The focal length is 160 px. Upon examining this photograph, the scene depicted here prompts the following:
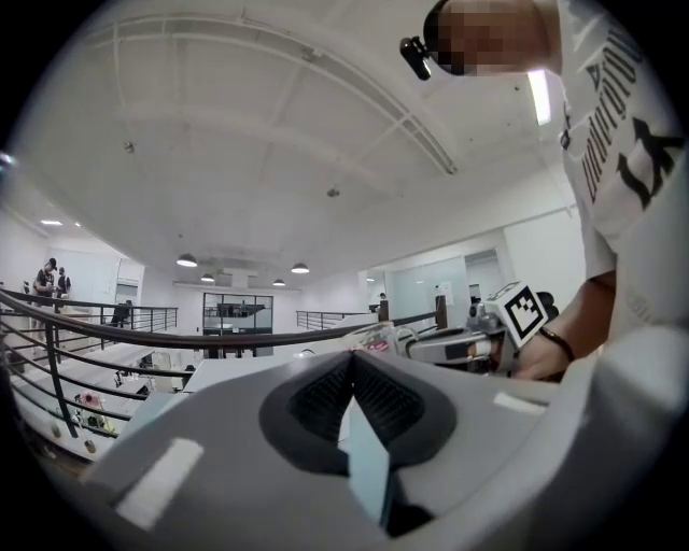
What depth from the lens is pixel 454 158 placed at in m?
2.044

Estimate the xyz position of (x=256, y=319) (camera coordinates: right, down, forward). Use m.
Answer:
(-3.752, 2.002, 6.165)

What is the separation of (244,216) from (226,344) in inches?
159.71

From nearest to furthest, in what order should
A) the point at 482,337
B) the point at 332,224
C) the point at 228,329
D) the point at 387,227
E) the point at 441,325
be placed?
the point at 482,337 < the point at 441,325 < the point at 387,227 < the point at 332,224 < the point at 228,329

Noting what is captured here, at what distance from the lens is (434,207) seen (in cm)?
268.2

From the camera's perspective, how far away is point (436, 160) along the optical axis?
7.061 ft

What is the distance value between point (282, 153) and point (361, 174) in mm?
1461

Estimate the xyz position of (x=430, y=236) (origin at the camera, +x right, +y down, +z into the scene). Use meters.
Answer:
(1.528, -0.646, 2.721)

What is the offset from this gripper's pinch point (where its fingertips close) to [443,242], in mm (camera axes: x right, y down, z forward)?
(1643, -548, 2390)

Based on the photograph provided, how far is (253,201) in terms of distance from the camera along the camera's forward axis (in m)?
3.314

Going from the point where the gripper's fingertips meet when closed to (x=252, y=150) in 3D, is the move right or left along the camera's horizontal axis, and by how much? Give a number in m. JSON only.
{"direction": "left", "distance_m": 1.552}

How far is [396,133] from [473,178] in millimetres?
1462

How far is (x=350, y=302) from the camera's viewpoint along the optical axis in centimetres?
479.7

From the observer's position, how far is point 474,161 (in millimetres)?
2013

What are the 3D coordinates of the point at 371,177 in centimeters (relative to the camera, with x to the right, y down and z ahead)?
(50.7, -185.7, 289.0)

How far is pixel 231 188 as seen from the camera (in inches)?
110.48

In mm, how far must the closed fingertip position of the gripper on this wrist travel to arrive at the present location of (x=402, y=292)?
5244

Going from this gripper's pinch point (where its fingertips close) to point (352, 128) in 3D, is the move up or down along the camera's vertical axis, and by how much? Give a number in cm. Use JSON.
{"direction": "up", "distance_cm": 217.8}

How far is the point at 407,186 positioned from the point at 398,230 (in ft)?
3.261

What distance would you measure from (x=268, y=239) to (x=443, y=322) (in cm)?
520.1

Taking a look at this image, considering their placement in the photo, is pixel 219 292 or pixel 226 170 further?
pixel 219 292

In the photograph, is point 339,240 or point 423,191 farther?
point 339,240

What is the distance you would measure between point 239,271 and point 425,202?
6.835m

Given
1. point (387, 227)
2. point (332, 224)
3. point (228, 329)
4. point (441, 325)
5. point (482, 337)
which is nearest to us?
point (482, 337)

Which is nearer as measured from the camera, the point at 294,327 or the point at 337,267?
the point at 337,267

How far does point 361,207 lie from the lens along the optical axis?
3844 mm

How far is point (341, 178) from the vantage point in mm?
2835
